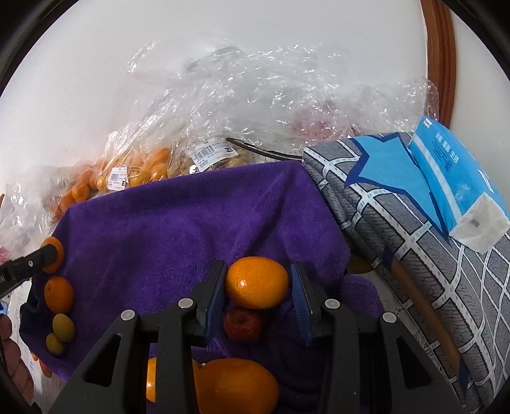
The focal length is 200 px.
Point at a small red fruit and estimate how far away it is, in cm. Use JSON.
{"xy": [243, 324], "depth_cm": 9.8}
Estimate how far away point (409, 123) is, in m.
0.235
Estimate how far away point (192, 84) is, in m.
0.242
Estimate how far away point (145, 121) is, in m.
0.257
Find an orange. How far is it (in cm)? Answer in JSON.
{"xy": [257, 282], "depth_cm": 10.1}
